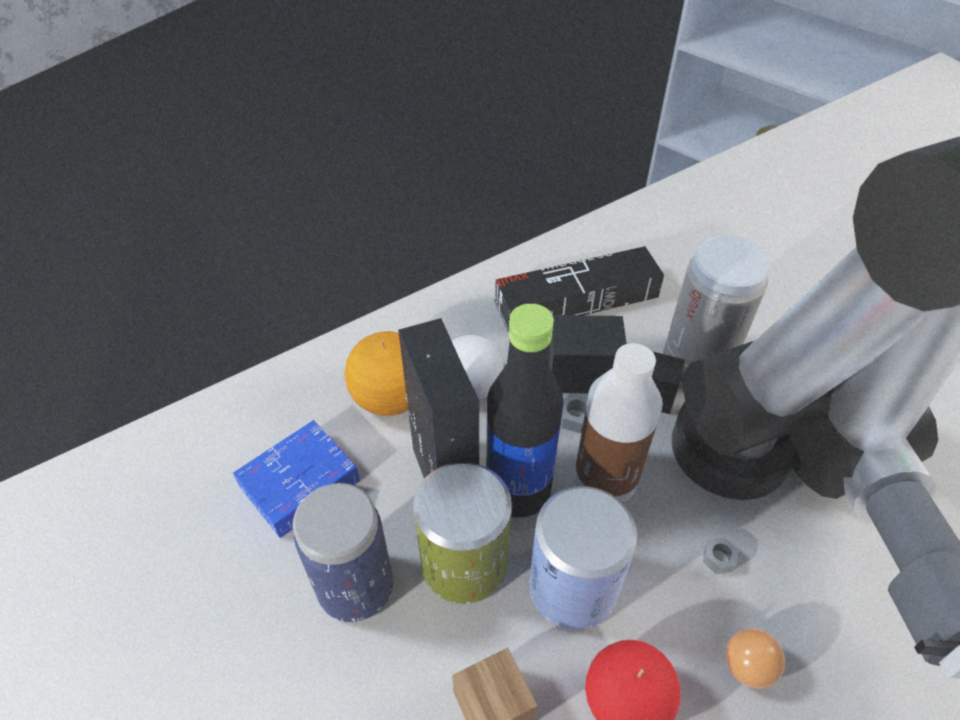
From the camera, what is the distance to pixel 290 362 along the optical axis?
0.800 metres

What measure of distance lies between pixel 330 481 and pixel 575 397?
248 mm

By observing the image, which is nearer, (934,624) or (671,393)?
(934,624)

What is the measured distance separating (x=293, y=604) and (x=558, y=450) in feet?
0.903

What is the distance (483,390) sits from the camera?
0.734 meters

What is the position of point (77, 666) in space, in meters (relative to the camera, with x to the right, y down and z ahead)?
(-0.318, 0.242, 0.604)

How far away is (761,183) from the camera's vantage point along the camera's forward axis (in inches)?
38.94

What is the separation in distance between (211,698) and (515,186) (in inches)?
78.12

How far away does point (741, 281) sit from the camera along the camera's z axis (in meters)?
0.667

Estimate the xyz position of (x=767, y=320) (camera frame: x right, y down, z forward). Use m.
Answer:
(0.315, -0.043, 0.838)

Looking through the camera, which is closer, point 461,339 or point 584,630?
point 584,630

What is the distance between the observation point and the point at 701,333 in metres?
0.717

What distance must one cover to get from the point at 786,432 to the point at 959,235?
0.297 metres

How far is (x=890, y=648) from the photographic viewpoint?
61.3 cm

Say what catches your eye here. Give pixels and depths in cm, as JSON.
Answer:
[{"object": "bottle", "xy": [525, 413], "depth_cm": 57.1}, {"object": "box", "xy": [293, 474], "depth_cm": 68.4}]

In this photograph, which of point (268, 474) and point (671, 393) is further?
point (671, 393)

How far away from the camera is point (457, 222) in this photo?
226.9cm

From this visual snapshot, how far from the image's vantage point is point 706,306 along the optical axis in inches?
27.22
